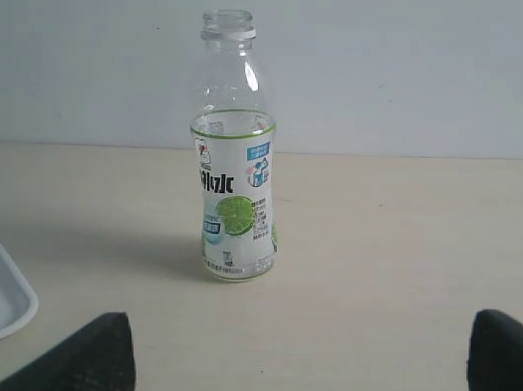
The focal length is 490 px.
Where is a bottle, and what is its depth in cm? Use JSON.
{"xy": [233, 125], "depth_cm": 37.6}
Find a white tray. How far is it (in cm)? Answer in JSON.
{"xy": [7, 298], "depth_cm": 42.2}
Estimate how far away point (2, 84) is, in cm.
67.8
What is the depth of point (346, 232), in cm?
52.1
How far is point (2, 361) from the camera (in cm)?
36.4
